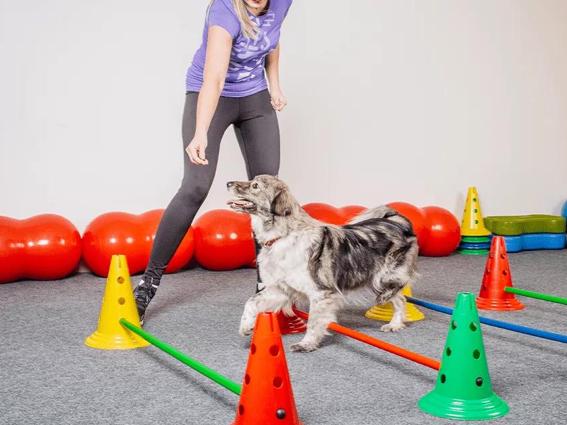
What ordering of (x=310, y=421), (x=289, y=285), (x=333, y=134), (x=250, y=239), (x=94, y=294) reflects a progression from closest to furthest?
1. (x=310, y=421)
2. (x=289, y=285)
3. (x=94, y=294)
4. (x=250, y=239)
5. (x=333, y=134)

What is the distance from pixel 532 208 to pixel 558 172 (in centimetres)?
45

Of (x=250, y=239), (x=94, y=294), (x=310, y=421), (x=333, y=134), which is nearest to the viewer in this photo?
(x=310, y=421)

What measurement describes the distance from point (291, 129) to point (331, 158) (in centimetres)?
43

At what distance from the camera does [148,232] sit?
432cm

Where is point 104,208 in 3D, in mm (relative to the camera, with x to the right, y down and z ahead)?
(-1236, -26, 4744)

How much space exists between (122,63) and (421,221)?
7.99 ft

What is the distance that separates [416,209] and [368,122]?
857mm

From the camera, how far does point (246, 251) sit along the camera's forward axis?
4.58 m

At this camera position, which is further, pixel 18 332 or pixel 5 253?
pixel 5 253

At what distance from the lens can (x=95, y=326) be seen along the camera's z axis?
122 inches

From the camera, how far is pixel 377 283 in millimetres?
2999

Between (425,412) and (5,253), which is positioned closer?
(425,412)

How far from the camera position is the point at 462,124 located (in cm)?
589

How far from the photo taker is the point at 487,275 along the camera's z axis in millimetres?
3435

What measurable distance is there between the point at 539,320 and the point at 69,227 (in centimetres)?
284

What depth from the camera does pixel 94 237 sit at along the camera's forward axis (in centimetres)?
430

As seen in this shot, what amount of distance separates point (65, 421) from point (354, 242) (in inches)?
56.3

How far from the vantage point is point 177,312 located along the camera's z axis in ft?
11.1

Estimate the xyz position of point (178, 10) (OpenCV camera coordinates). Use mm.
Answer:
(-744, -1437, 4840)

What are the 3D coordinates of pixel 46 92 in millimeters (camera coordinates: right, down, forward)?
(-1559, -791, 4531)

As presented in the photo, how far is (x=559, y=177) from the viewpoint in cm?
633

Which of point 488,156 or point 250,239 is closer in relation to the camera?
point 250,239
